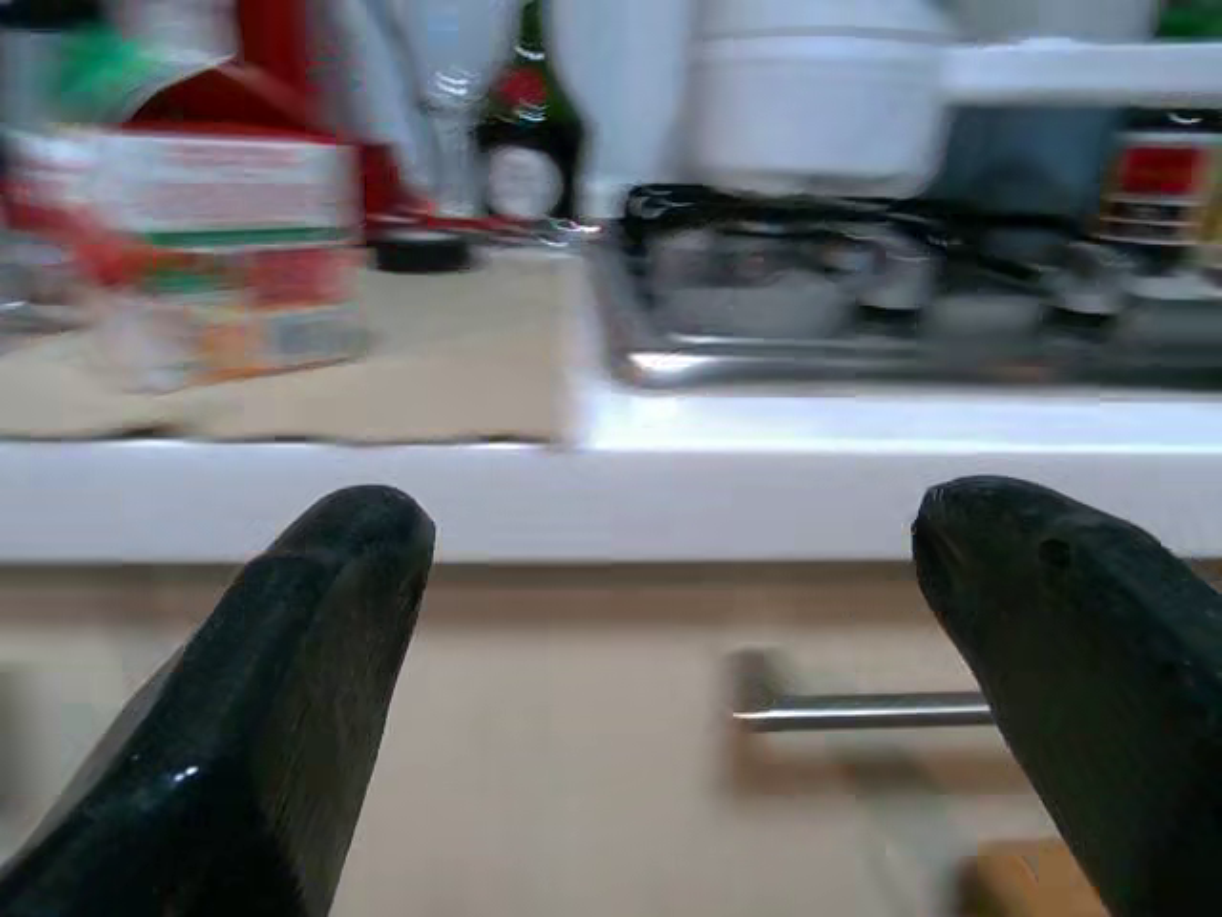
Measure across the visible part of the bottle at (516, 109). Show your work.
Physical size ≈ 7.2 cm
Opposite edges: (484, 109), (575, 109)
Size in the image = 575 - 484 = 91 px
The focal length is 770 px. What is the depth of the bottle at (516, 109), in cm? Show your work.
Distance from the camera = focal length * physical size / size in the image = 770 * 7.2 / 91 = 60.9 cm
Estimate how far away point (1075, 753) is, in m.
0.072
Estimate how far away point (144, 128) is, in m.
0.205
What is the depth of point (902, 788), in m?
0.280
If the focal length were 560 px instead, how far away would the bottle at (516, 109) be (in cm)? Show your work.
Distance from the camera = focal length * physical size / size in the image = 560 * 7.2 / 91 = 44.3 cm
